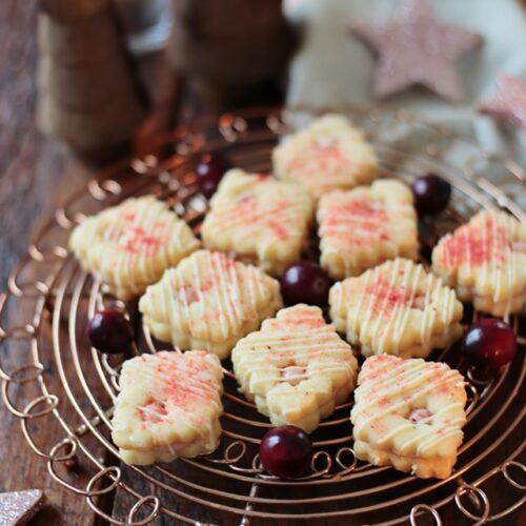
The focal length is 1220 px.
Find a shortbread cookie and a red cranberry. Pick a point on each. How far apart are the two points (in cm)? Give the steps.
Shortbread cookie: pixel (209, 303), depth ≈ 39.7 cm
Red cranberry: pixel (489, 343), depth ≈ 38.1 cm
Gap across the image ≈ 8.9 cm
Depth gap = 39.7 − 38.1 = 1.6 cm
Straight-line distance = √(gap across the image² + depth gap²) = √(8.9² + 1.6²) = 9.0 cm
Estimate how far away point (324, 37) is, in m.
0.509
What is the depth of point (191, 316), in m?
0.394
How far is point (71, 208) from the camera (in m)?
0.486
